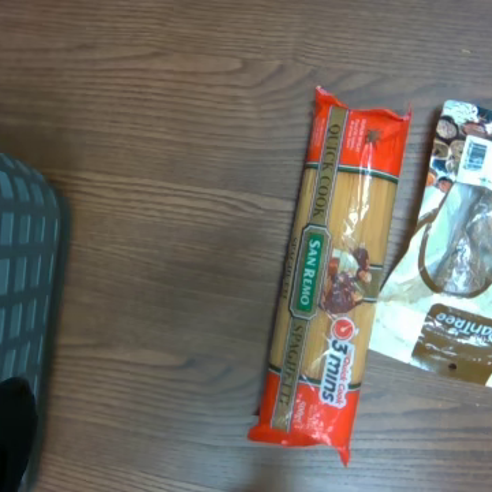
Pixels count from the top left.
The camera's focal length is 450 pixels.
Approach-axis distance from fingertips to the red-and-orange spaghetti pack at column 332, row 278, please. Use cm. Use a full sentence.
For the fingertips to be even with the red-and-orange spaghetti pack at column 332, row 278, the arm must advance 24.9 cm.
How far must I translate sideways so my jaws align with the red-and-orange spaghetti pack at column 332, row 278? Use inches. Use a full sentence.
The lateral shift required before the jaws line up with the red-and-orange spaghetti pack at column 332, row 278 is 2.3 in right.
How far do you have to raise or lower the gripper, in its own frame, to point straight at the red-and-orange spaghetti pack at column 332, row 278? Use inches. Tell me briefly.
You'd move 4.4 in down.
